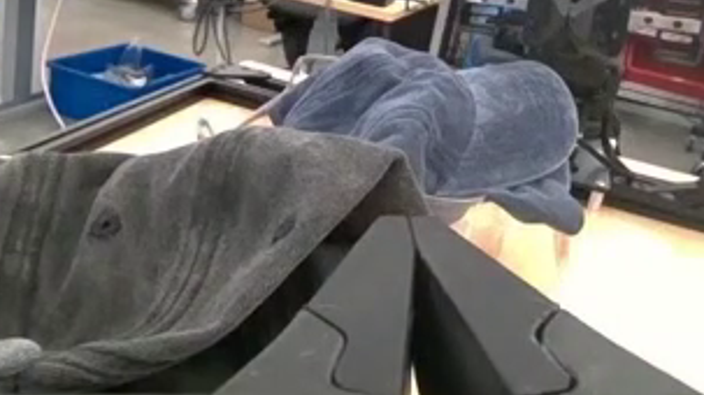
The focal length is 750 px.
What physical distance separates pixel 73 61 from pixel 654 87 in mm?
2966

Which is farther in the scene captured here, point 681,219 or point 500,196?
point 681,219

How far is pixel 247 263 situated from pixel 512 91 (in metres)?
0.333

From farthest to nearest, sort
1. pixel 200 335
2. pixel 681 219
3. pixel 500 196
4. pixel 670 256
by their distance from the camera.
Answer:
pixel 681 219 > pixel 670 256 > pixel 500 196 > pixel 200 335

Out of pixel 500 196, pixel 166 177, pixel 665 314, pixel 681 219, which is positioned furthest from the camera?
pixel 681 219

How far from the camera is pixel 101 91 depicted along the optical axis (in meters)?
2.911

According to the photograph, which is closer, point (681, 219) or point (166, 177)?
point (166, 177)

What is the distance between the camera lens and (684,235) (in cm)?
69.5

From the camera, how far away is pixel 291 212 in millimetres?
192

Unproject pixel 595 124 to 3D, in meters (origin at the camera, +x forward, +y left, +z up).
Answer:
(0.735, -0.238, 0.073)

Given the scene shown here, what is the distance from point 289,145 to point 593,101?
56.2 cm

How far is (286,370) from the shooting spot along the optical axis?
65 millimetres

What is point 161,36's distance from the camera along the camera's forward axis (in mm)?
3913

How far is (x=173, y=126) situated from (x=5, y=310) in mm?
504

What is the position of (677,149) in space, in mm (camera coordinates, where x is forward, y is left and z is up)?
(3624, -1562, 234)

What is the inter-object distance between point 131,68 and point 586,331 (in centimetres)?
339.4

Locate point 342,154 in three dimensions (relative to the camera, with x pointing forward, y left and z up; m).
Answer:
(0.198, 0.003, 0.012)

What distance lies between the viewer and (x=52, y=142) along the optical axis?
584mm

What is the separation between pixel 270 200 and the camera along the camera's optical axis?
19.9 centimetres

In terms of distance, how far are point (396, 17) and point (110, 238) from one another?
1.860 metres

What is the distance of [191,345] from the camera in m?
0.175

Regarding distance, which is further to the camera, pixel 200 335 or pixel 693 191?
pixel 693 191

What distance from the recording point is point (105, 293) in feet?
0.690
